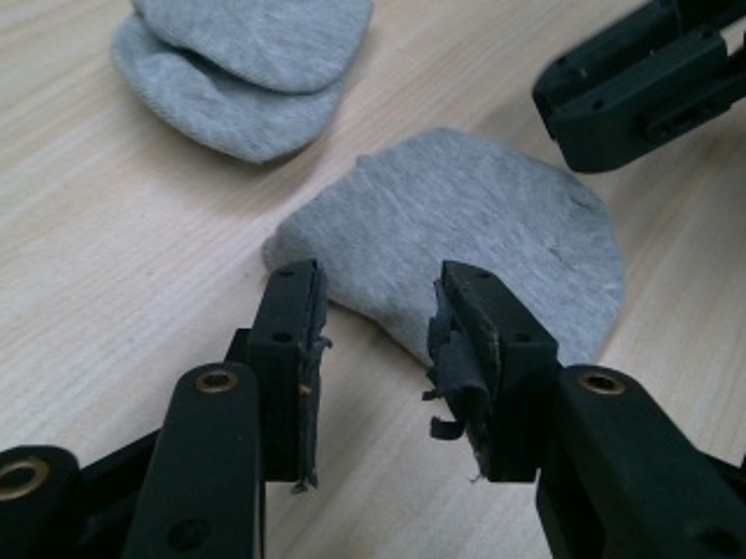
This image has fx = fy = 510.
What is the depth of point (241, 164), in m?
0.156
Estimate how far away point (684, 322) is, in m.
0.153
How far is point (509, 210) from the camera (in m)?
0.141
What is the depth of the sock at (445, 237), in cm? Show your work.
True size ≈ 7.7 cm
Edge pixels: (345, 175), (605, 335)
Apparent size = √((605 − 345)² + (335 − 175)²) = 305 px
Distance = focal length × true size ÷ apparent size = 510 × 7.7 ÷ 305 = 12.9 cm
